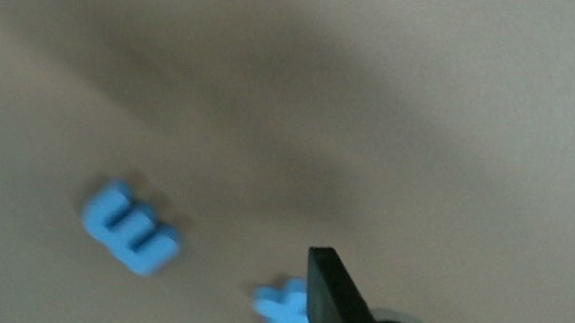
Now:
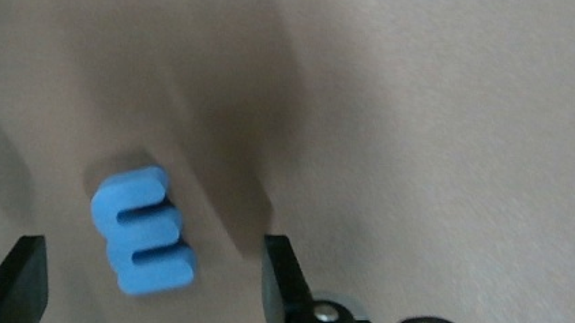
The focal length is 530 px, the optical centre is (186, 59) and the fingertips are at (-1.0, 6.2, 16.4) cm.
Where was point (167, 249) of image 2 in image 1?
[151, 233]
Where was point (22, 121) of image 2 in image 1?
[9, 178]
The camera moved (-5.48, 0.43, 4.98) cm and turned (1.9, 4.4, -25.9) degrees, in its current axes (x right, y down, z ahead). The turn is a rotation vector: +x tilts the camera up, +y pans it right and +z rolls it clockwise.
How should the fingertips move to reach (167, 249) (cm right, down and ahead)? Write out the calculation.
Match in image 1: (151, 233)
Lens distortion: small
Corrected for the turn = (151, 233) rotated by (-1.9, -4.4, 25.9) degrees = (32, 212)
Parallax in x = 32 − 167 = -135 px
Pixels from centre = 32 − 186 = -154 px
Depth = (focal length × move right − pixels from centre × move ahead) / parallax = (530 × (-5.48) − (-154) × 4.98) / (-135) = (-2904.4 − (-766.92)) / (-135) = -2137.48 / (-135) = 15.8 cm
Right of the camera = (x − centre x) × depth / focal length = (167 − 186) × 15.8 / 530 = -0.6 cm
Down from the camera = (y − centre y) × depth / focal length = (249 − 59) × 15.8 / 530 = 5.7 cm
From the fingertips = (right, down, depth) − fingertips = (-0.6, 5.7, 15.8) − (-1.0, 6.2, 16.4) = (0.4, -0.5, -0.6) cm
Between the fingers? yes
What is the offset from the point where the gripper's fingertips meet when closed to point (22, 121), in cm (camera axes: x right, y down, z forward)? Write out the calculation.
Match in image 1: (9, 178)
Lens distortion: small
Corrected for the turn = (9, 178) rotated by (-1.9, -4.4, 25.9) degrees = (-77, 98)
Parallax in x = -77 − 22 = -99 px
Pixels from centre = -77 − 186 = -263 px
Depth = (focal length × move right − pixels from centre × move ahead) / parallax = (530 × (-5.48) − (-263) × 4.98) / (-99) = (-2904.4 − (-1309.74)) / (-99) = -1594.66 / (-99) = 16.1 cm
Right of the camera = (x − centre x) × depth / focal length = (22 − 186) × 16.1 / 530 = -5.0 cm
Down from the camera = (y − centre y) × depth / focal length = (121 − 59) × 16.1 / 530 = 1.9 cm
From the fingertips = (right, down, depth) − fingertips = (-5.0, 1.9, 16.1) − (-1.0, 6.2, 16.4) = (-4.0, -4.3, -0.3) cm
Between the fingers? no
